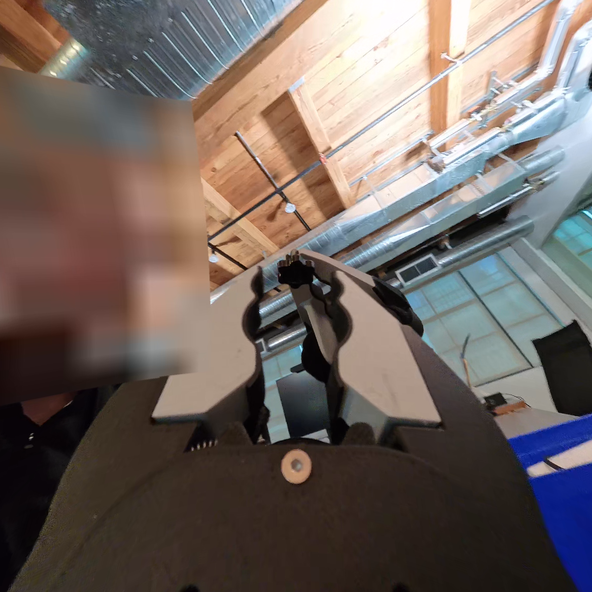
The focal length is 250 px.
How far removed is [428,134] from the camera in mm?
2910

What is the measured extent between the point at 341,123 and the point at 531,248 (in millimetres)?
3929

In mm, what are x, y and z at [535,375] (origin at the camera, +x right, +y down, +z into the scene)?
(3784, 1260, 3926)

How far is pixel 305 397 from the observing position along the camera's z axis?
3970mm

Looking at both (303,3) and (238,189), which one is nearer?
(303,3)

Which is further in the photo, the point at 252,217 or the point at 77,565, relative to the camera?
the point at 252,217

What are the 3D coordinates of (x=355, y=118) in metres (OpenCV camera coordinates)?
(0.614, -1.836, 2.570)

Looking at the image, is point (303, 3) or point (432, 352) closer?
point (432, 352)

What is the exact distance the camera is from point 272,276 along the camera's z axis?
3.382 meters

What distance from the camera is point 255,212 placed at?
10.531 ft

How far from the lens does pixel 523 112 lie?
7.724ft

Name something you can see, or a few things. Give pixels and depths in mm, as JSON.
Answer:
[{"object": "black knob", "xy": [290, 276], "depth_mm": 159}]

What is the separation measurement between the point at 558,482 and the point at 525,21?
12.602 ft

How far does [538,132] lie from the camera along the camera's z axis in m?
2.548

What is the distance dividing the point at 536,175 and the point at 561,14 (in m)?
1.847

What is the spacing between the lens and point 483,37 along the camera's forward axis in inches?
89.82

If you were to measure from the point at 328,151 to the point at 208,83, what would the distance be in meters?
1.379

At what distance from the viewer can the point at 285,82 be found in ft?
5.455
